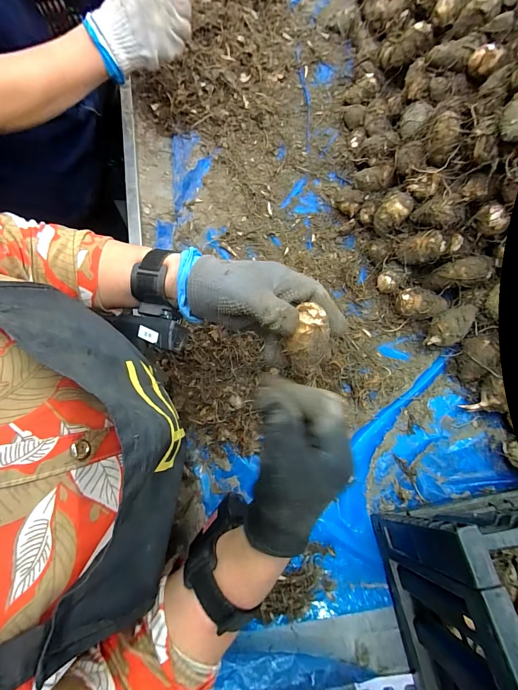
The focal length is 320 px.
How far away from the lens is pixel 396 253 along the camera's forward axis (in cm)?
46.0

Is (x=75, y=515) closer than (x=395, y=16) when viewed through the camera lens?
Yes

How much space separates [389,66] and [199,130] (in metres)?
0.338

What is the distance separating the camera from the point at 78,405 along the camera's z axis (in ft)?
0.725

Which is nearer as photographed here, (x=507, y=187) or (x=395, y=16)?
(x=507, y=187)

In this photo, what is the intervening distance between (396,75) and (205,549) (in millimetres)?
738

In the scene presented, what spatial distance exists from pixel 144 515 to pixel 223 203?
475mm

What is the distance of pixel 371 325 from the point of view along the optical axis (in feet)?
1.569

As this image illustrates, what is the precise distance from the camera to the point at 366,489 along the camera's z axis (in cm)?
42.3

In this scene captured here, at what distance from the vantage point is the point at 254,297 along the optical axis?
0.269m

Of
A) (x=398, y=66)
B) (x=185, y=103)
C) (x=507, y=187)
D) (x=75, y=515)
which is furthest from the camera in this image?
(x=185, y=103)

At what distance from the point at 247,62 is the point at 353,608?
0.890 metres

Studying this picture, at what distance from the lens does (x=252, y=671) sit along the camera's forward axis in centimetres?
33.1

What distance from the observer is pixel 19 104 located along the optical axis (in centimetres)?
39.2

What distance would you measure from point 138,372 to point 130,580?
0.146m

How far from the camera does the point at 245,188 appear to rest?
54.0 cm

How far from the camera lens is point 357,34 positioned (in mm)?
629

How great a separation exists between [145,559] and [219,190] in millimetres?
525

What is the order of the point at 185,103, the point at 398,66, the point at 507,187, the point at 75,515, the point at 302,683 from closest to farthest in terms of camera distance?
the point at 75,515 < the point at 302,683 < the point at 507,187 < the point at 398,66 < the point at 185,103

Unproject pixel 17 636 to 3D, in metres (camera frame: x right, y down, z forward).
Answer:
(-0.117, 0.142, 0.157)

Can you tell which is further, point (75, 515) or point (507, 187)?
point (507, 187)

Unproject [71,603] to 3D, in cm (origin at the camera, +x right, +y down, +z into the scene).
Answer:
(-10.1, 14.0, 17.4)

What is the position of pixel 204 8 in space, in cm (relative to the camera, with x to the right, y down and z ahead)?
(-10.4, -64.1, 61.6)
